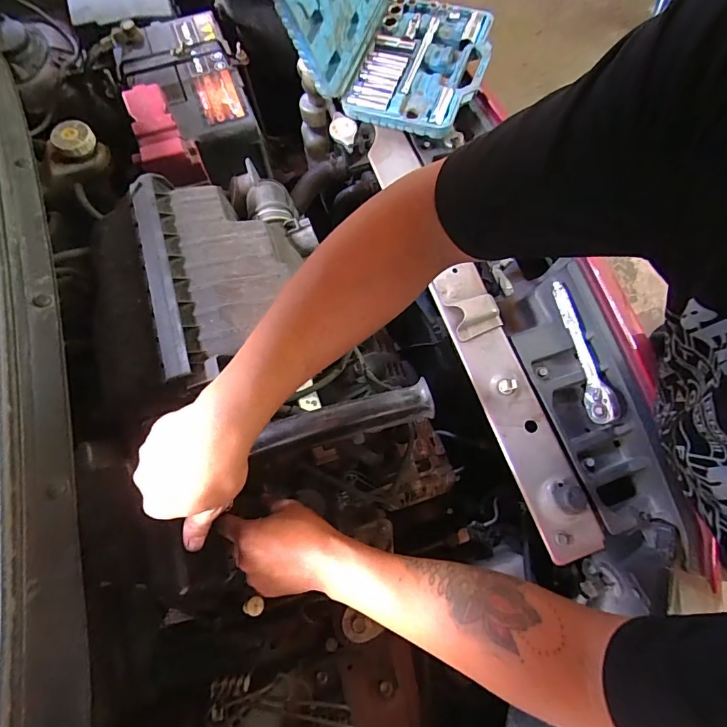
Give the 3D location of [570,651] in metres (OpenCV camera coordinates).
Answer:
(0.143, 0.199, 0.297)

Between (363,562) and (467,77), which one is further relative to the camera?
(467,77)

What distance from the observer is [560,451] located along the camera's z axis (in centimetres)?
51.4

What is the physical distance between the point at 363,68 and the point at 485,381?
0.527 m

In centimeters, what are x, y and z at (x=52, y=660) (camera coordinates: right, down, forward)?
(-25.5, 24.4, 35.4)

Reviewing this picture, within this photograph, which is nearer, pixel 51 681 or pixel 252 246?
pixel 51 681

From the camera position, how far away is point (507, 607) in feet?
1.082

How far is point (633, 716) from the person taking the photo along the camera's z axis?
0.248m

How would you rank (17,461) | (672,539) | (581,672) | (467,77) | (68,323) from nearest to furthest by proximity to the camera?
(581,672)
(17,461)
(672,539)
(68,323)
(467,77)

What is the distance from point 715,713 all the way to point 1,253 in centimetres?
60.6

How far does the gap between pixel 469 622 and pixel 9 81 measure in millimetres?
837

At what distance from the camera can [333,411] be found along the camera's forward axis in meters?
0.463

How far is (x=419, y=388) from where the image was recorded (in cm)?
49.8

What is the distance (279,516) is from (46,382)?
25.4cm

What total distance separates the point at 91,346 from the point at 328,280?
1.467ft

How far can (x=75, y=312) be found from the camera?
574 millimetres

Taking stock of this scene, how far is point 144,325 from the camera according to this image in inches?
18.02

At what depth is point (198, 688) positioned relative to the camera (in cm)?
67.0

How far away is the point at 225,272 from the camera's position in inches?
18.95

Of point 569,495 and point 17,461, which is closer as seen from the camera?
point 17,461

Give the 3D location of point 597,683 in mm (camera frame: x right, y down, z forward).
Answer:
(150, 205, 276)

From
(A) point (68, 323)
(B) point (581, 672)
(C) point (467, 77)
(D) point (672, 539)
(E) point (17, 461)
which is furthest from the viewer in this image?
(C) point (467, 77)

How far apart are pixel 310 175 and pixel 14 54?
475 millimetres
